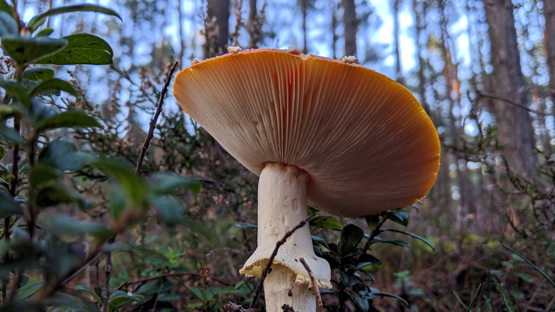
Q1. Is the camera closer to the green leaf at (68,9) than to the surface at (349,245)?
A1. yes

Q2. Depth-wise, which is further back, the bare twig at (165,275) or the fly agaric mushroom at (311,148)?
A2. the bare twig

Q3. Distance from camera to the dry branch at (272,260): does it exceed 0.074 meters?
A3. yes

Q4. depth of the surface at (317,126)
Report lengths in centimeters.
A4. approx. 15 centimeters

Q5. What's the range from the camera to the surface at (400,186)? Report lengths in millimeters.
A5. approx. 173 millimeters

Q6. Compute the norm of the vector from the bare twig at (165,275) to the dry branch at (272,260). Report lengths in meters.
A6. approx. 0.08 meters

